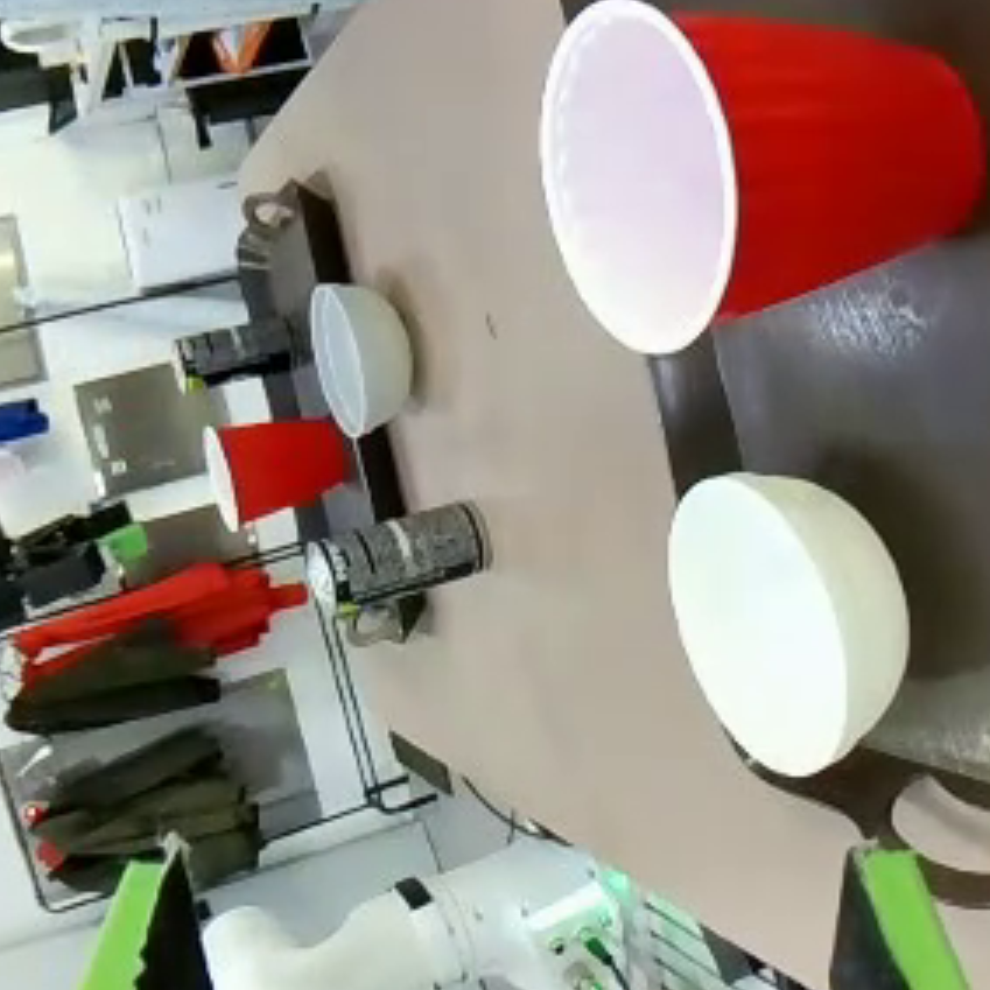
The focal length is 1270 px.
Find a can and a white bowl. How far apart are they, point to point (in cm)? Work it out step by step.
Can: pixel (425, 550), depth: about 87.2 cm
White bowl: pixel (788, 603), depth: about 42.4 cm
Difference across the image: about 14.6 cm
Depth difference = 87.2 - 42.4 = 44.8 cm
Straight-line distance = sqrt(difference across the image^2 + depth difference^2) = sqrt(14.6^2 + 44.8^2) = 47.1 cm
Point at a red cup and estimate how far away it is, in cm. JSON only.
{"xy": [736, 159], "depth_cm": 29.0}
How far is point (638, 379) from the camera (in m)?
0.605
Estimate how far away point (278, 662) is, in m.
4.701
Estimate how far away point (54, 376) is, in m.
4.228
